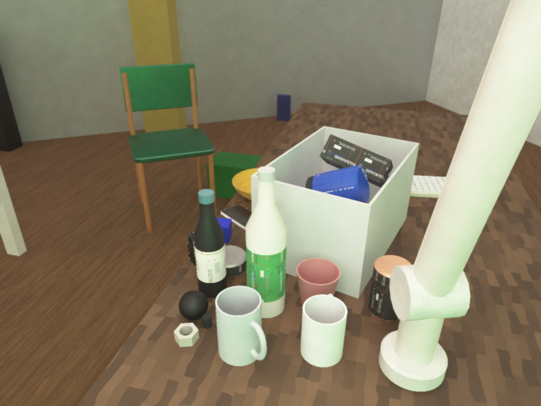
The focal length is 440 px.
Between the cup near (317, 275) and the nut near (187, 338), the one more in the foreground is the nut.
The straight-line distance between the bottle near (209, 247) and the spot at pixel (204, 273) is 6 cm.
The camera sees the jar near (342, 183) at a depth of 94 cm.
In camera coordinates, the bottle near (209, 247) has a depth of 85 cm.
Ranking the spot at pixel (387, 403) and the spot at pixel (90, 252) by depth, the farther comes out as the spot at pixel (90, 252).
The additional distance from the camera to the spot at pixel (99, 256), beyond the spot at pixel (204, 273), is 142 cm.
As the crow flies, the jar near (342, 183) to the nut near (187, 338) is 45 cm.
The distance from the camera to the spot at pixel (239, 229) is 115 cm.
